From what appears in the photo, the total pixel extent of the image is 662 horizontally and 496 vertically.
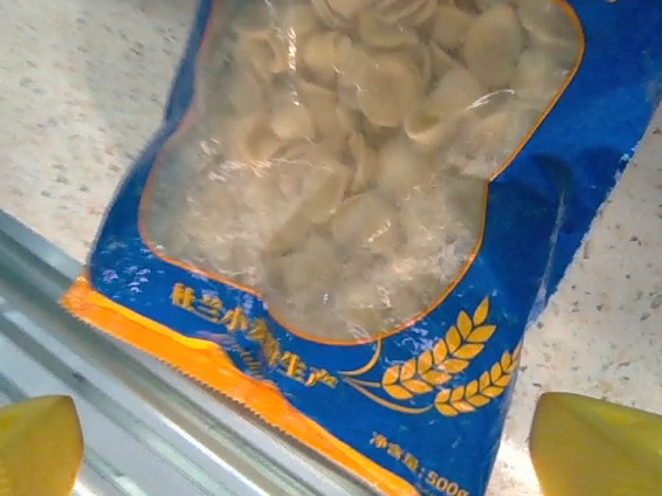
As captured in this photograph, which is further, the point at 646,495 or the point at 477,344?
the point at 477,344

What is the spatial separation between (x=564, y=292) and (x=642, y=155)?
5.2cm

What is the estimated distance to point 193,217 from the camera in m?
0.196

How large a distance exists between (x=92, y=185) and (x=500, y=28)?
7.87 inches

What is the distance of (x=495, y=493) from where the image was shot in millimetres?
203

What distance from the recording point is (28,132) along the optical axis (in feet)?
0.885

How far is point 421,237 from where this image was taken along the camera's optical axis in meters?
0.165

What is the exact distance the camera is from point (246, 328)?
19.6 centimetres

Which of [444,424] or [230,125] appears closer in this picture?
[444,424]

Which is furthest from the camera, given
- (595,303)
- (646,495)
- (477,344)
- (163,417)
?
(163,417)

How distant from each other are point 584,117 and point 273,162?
0.097 m

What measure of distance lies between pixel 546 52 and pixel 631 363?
109mm

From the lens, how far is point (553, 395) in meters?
0.091

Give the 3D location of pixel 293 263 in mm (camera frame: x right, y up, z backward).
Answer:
(-13, -5, -184)

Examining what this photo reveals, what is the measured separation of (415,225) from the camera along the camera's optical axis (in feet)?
0.542

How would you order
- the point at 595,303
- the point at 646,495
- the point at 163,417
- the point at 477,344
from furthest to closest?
the point at 163,417, the point at 595,303, the point at 477,344, the point at 646,495

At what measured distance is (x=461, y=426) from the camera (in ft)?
0.551

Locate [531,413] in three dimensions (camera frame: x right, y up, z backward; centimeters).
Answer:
(7.1, -5.9, -19.8)

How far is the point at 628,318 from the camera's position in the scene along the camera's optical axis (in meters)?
0.186

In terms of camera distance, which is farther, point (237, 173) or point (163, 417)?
point (163, 417)

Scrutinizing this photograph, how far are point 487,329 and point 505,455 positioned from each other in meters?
0.067

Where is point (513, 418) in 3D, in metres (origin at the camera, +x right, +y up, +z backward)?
(0.065, -0.061, -0.200)

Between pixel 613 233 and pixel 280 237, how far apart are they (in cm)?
11.3
